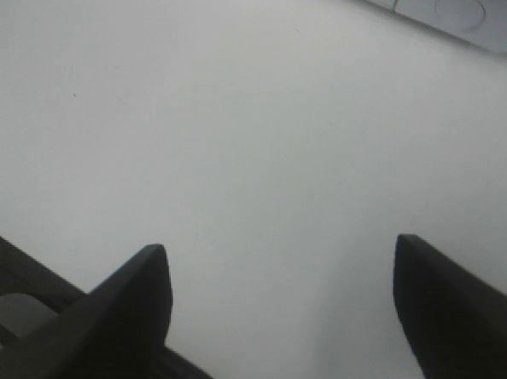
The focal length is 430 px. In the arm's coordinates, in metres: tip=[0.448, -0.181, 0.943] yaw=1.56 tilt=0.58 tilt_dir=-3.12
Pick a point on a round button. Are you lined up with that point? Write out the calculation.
Round button: at (462, 13)
Where the gripper would land: (278, 271)
Offset right in the image ≈ 0.130 m
Offset up in the image ≈ 0.181 m
Image right, in the arm's axes = (cos(yaw), sin(yaw)) = (cos(1.56), sin(1.56)) = (0.011, 1.000)
Image up, in the arm's axes = (-sin(yaw), cos(yaw)) = (-1.000, 0.011)
Move = offset right × image right + offset up × image up = 0.130 × (0.011, 1.000) + 0.181 × (-1.000, 0.011) = (-0.180, 0.132) m
New position = tip + move = (0.448, -0.181) + (-0.180, 0.132) = (0.268, -0.049) m
Length of the move = √((-0.180)² + 0.132²) = 0.223 m
Lined up (within 0.02 m)? 0.223 ≥ 0.02, so no
